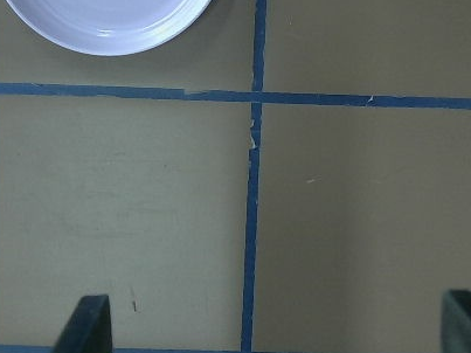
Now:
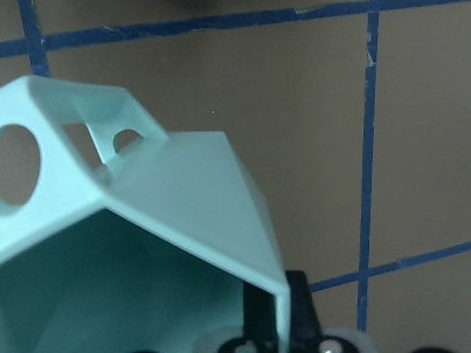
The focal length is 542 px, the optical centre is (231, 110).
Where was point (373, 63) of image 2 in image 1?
[256, 146]
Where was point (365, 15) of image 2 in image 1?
[248, 104]
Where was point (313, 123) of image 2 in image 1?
[198, 190]
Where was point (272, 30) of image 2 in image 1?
[164, 105]
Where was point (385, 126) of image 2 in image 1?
[269, 208]
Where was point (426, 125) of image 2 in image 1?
[312, 216]
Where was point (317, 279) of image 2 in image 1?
[197, 348]
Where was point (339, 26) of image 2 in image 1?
[224, 110]
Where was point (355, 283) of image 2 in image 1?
out of view
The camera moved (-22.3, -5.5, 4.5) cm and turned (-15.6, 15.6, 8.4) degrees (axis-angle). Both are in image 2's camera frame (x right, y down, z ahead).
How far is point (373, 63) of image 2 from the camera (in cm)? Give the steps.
Same point in image 1: (256, 146)
Lens distortion: small
With the camera's turn undone = (256, 146) rotated by (15.6, -15.6, -8.4) degrees = (99, 2)
Parallax in x = 99 − 373 = -274 px
Pixels from centre = 99 − 231 = -132 px
Depth = (focal length × move right − pixels from centre × move ahead) / parallax = (542 × (-22.3) − (-132) × 4.5) / (-274) = (-12086.6 − (-594)) / (-274) = -11492.6 / (-274) = 41.9 cm
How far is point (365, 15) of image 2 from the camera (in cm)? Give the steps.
Same point in image 1: (248, 104)
Lens distortion: small
With the camera's turn undone = (248, 104) rotated by (15.6, -15.6, -8.4) degrees = (82, -42)
Parallax in x = 82 − 365 = -283 px
Pixels from centre = 82 − 231 = -149 px
Depth = (focal length × move right − pixels from centre × move ahead) / parallax = (542 × (-22.3) − (-149) × 4.5) / (-283) = (-12086.6 − (-670.5)) / (-283) = -11416.1 / (-283) = 40.3 cm
